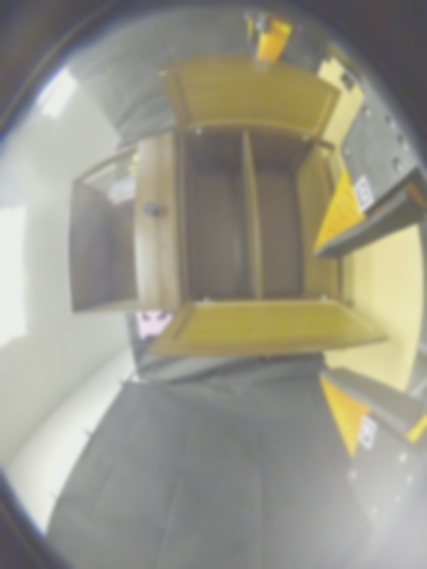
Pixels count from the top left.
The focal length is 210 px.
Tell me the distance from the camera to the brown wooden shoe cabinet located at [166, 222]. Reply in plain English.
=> Maybe 605 millimeters.
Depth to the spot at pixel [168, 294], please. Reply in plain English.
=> It's roughly 621 millimeters from the lens.
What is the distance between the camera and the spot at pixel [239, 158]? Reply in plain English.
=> It's 785 millimeters away.
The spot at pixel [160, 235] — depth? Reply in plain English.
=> Looks like 612 millimeters.
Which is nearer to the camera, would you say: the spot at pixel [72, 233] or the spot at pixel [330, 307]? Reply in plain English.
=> The closer one is the spot at pixel [330, 307].
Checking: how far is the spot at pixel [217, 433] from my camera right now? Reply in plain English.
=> It's roughly 974 millimeters from the lens.
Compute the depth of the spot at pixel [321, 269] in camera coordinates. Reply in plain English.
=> The spot at pixel [321, 269] sits about 710 millimeters away.
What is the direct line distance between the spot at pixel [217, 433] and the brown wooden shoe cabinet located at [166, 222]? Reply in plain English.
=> That's roughly 1120 millimeters.
